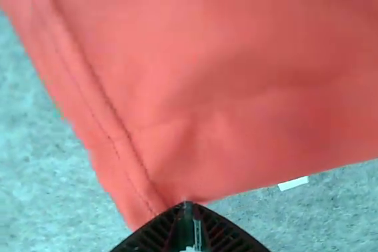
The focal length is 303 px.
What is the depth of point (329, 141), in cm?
13.9
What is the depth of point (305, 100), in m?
0.128
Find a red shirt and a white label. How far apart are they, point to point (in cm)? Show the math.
Red shirt: at (253, 93), depth: about 12.4 cm
White label: at (293, 183), depth: about 15.2 cm
Gap across the image: about 4.6 cm
Depth gap = 15.2 - 12.4 = 2.8 cm
Total distance = sqrt(gap across the image^2 + depth gap^2) = sqrt(4.6^2 + 2.8^2) = 5.4 cm
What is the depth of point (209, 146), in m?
0.135
